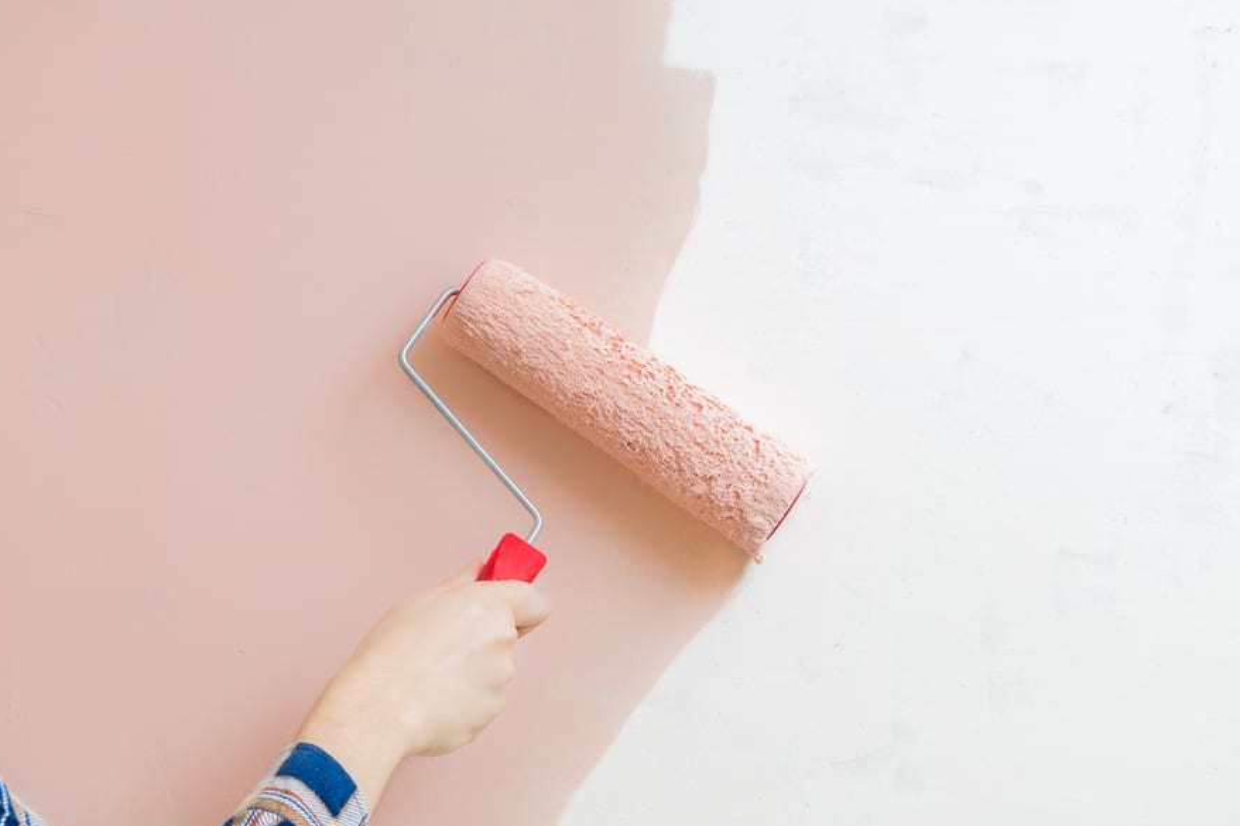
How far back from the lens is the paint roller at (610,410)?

869 mm

